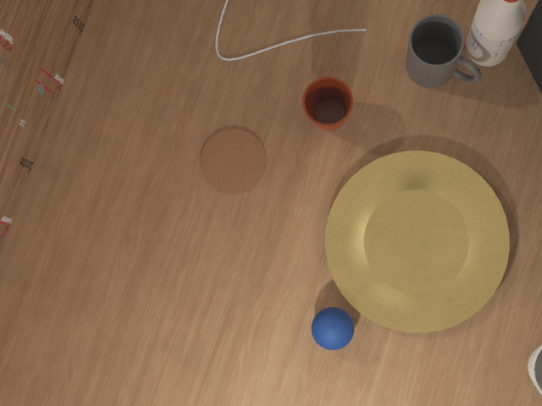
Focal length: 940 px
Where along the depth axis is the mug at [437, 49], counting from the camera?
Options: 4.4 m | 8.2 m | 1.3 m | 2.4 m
1.3 m

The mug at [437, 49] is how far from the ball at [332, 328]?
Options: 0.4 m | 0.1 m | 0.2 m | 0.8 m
0.4 m

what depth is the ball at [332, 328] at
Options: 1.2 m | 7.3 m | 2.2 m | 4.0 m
1.2 m

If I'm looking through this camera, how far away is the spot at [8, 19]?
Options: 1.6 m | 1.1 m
1.1 m

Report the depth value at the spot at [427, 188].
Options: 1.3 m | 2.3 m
1.3 m

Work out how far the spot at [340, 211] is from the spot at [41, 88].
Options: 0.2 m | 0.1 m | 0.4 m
0.4 m

